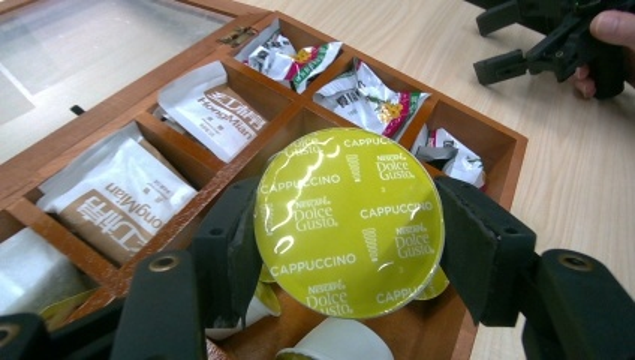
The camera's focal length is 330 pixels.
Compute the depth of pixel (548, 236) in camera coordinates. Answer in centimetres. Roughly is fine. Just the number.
23
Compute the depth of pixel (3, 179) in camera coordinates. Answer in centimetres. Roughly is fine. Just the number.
14
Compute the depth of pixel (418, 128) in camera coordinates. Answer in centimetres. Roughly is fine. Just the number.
19
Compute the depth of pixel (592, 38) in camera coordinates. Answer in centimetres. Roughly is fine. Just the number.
26
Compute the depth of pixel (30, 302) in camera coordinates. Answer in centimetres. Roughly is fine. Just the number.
12
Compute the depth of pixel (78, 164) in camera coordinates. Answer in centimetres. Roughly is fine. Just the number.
15
